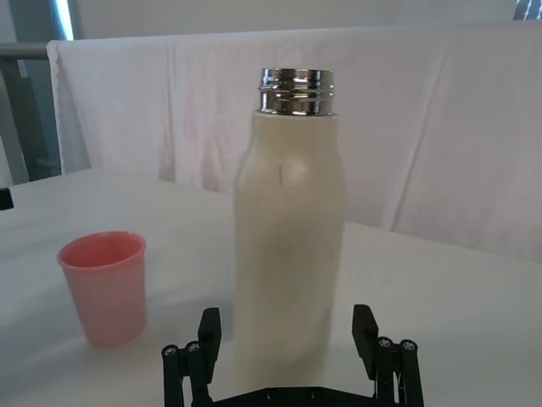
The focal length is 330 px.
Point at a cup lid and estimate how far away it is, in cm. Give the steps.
Position in the image: (296, 91)
Endpoints: (260, 90), (332, 93)
Size in the image = sqrt((332 - 260)**2 + (93 - 90)**2) = 72 px
Actual size ~ 3.7 cm
Depth = focal length * actual size / size in the image = 330 * 3.7 / 72 = 17.0 cm
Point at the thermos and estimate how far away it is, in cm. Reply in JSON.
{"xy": [290, 230], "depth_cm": 17.2}
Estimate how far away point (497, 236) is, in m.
0.51
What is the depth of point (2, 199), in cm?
28.5
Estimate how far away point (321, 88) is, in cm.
16.5
